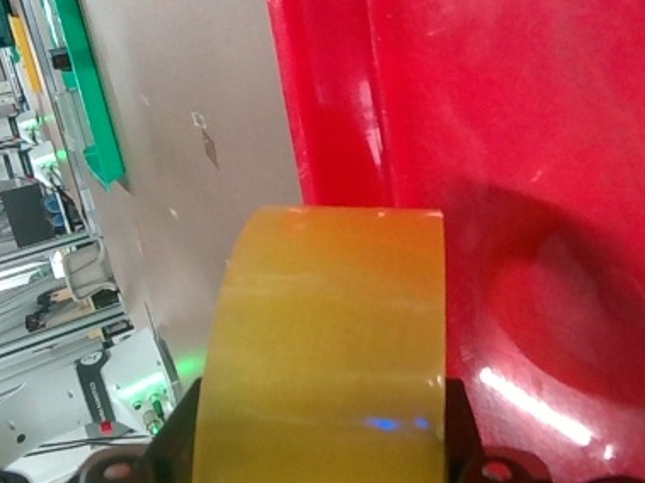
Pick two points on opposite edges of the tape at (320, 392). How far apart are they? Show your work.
Actual size ~ 4.7 cm
Opposite edges: (201, 393), (443, 393)
Apparent size = 443 - 201 = 242 px
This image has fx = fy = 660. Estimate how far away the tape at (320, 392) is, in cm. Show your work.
Distance = focal length * actual size / apparent size = 660 * 4.7 / 242 = 12.8 cm
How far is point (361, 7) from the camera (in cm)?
23.5
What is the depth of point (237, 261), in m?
0.145
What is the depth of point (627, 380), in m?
0.172
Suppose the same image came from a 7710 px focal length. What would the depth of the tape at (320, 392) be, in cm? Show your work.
Distance = focal length * actual size / apparent size = 7710 * 4.7 / 242 = 149.7 cm
